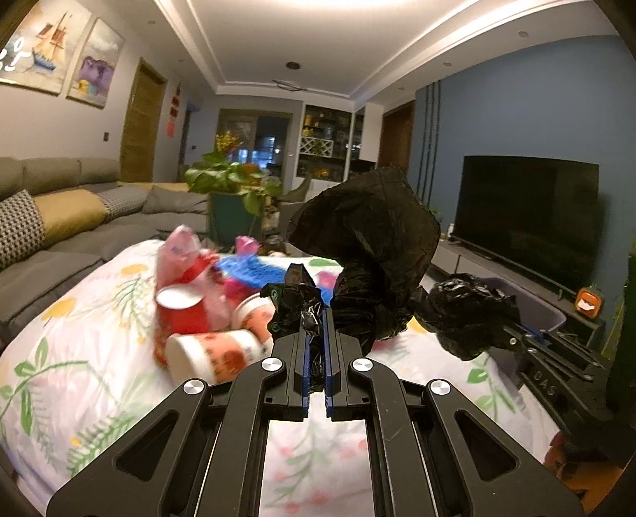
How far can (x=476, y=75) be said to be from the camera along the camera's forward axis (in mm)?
1744

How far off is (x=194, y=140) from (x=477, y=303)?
5482 millimetres

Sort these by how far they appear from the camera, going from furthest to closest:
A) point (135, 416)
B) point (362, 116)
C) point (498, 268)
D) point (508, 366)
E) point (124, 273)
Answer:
point (362, 116)
point (498, 268)
point (124, 273)
point (508, 366)
point (135, 416)

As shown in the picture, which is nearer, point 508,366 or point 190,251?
point 190,251

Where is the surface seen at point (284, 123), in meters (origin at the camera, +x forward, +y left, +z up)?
(4.525, 0.674, 2.731)

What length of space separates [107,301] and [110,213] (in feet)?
5.293

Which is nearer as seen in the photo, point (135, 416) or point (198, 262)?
point (135, 416)

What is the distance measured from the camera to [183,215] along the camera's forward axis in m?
1.772

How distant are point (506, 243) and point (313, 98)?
4.441m

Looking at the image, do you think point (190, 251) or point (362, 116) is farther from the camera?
point (362, 116)

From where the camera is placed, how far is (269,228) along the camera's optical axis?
3.715ft

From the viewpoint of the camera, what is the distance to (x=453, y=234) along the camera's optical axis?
219.8cm

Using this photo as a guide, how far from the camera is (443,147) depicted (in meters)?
2.502

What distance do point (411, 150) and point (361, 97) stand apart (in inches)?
70.39

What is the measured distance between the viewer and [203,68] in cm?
274.8

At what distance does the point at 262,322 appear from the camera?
0.867 ft

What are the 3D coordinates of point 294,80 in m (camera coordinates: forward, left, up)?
(3.695, 0.423, 3.214)

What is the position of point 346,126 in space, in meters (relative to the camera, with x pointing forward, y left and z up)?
(4.674, -0.599, 2.732)

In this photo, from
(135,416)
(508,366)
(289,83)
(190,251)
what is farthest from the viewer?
(289,83)

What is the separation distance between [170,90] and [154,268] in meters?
3.839

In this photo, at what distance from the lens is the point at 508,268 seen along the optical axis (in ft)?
5.010

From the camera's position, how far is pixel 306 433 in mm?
189

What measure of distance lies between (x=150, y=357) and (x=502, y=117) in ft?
8.817
